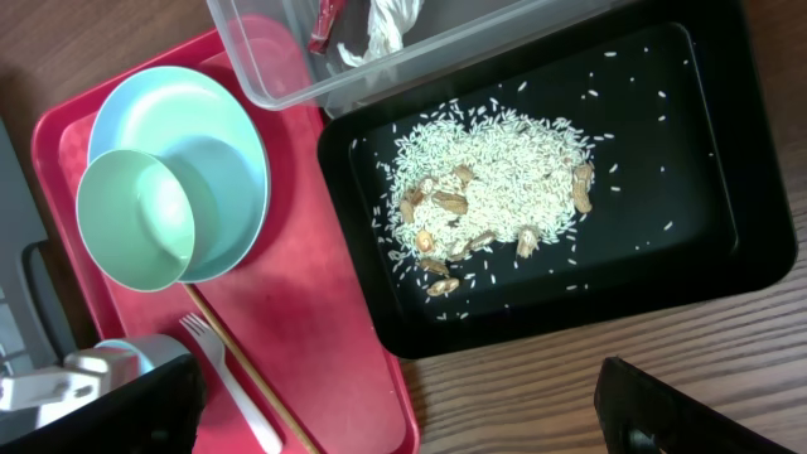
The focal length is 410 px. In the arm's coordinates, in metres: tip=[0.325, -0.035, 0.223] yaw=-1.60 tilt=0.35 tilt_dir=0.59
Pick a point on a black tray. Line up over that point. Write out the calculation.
Black tray: at (724, 252)
Spot straight below the gripper: (462, 229)
Gap right in the image ~ 0.180 m
Gap up in the image ~ -0.010 m
Image right, in the arm's axes = (cos(yaw), sin(yaw)) = (cos(-1.60), sin(-1.60)) = (-0.029, -1.000)
Image up, in the arm's axes = (-sin(yaw), cos(yaw)) = (1.000, -0.029)
Move = gap right * image right + gap up * image up = 0.180 * (-0.029, -1.000) + (-0.010) * (1.000, -0.029) = (-0.015, -0.180) m
Goal = tip + move = (0.325, -0.035) + (-0.015, -0.180) = (0.310, -0.215) m
Length of the move = sqrt((-0.015)**2 + (-0.180)**2) = 0.181 m
Already lined up (within 0.02 m)? 0.181 >= 0.02, so no
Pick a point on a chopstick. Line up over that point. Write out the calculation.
Chopstick: at (192, 290)
Spot straight below the gripper: (462, 229)
Gap right in the image ~ -0.250 m
Gap up in the image ~ -0.070 m
Image right, in the arm's axes = (cos(yaw), sin(yaw)) = (cos(-1.60), sin(-1.60)) = (-0.029, -1.000)
Image up, in the arm's axes = (-sin(yaw), cos(yaw)) = (1.000, -0.029)
Move = gap right * image right + gap up * image up = -0.250 * (-0.029, -1.000) + (-0.070) * (1.000, -0.029) = (-0.063, 0.252) m
Goal = tip + move = (0.325, -0.035) + (-0.063, 0.252) = (0.262, 0.217) m
Length of the move = sqrt((-0.063)**2 + 0.252**2) = 0.260 m
Already lined up (within 0.02 m)? 0.260 >= 0.02, so no
